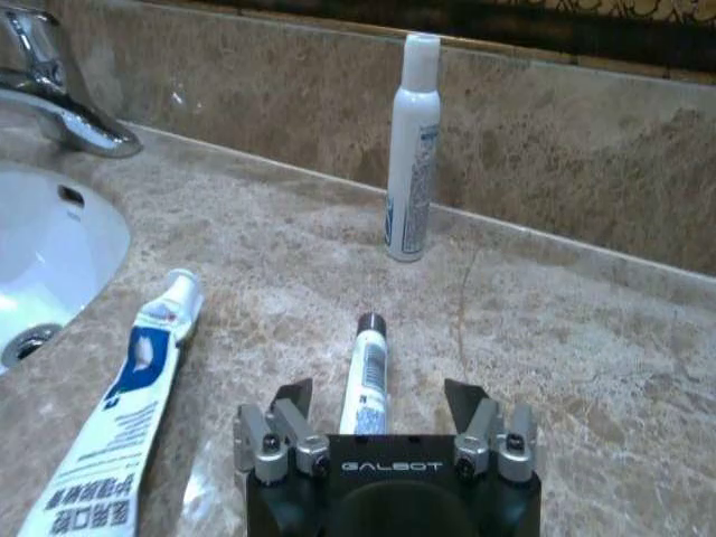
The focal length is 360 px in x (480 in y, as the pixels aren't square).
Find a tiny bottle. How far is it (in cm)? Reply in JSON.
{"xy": [411, 149], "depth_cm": 28.6}
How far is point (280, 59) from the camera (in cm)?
40.7
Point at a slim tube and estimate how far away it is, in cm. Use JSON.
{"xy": [366, 375], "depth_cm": 21.9}
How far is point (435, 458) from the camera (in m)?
0.128
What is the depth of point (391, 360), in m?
0.251
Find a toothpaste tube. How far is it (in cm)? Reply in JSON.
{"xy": [118, 421], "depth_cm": 18.9}
